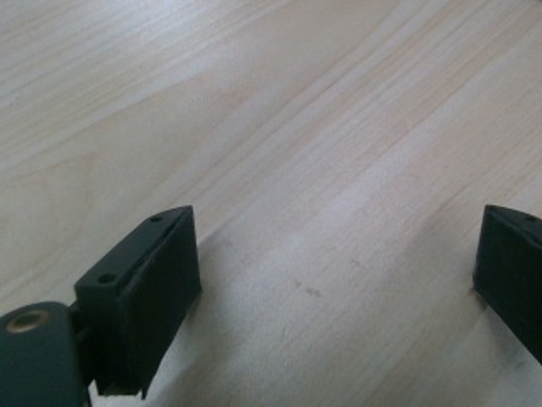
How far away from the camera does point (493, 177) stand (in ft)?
0.36

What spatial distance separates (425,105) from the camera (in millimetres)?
125

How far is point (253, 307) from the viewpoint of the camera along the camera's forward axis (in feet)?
0.33

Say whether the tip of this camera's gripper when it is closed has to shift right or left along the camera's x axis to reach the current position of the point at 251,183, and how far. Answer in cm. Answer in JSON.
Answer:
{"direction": "left", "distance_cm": 2.5}

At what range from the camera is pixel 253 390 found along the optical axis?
0.302 ft

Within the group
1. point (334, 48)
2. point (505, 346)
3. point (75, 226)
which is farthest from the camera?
point (334, 48)

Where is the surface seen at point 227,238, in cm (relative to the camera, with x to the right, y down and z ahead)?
(-1.2, 1.0, 11.0)

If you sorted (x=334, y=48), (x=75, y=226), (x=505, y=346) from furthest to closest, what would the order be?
(x=334, y=48), (x=75, y=226), (x=505, y=346)

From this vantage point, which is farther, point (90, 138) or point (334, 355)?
point (90, 138)

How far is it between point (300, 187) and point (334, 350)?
0.05m

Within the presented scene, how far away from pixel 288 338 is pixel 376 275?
30 mm

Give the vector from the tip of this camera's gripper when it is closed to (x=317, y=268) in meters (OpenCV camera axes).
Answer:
(-0.005, 0.011, -0.009)

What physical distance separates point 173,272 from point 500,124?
0.375 feet

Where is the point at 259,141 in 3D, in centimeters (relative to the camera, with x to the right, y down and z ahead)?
(-0.3, -2.1, 12.3)

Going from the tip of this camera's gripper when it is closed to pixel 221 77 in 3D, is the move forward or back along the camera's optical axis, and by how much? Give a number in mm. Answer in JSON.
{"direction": "forward", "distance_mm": 24}

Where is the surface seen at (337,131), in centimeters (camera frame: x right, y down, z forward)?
(2.3, -2.4, 12.3)

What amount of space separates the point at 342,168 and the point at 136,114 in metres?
0.07

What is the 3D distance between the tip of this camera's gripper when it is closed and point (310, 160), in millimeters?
23

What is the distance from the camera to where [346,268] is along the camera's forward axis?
0.10 meters

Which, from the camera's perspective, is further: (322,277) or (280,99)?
(280,99)

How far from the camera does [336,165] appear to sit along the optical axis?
0.385 feet

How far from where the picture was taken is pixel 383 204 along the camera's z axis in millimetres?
110

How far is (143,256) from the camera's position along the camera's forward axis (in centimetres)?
6.8

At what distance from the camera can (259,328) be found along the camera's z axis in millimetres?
98

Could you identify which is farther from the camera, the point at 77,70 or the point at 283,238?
the point at 77,70

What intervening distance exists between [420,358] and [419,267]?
24 mm
